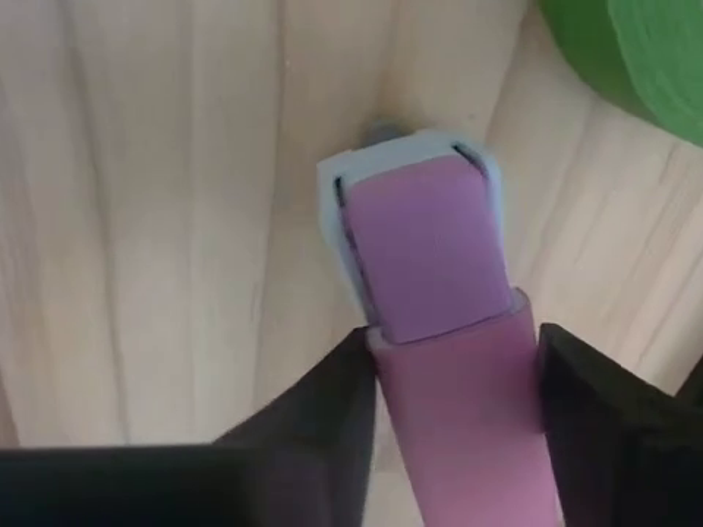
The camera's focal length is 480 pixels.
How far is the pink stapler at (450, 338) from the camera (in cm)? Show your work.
Physical span: about 3.1 cm
Opposite edges: (374, 357), (532, 318)
Span in the image = sqrt((532 - 374)^2 + (357 - 318)^2) = 163 px
Depth = focal length * physical span / span in the image = 480 * 3.1 / 163 = 9.1 cm
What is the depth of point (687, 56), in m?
0.092
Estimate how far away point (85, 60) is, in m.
0.088
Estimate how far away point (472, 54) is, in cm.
10.4
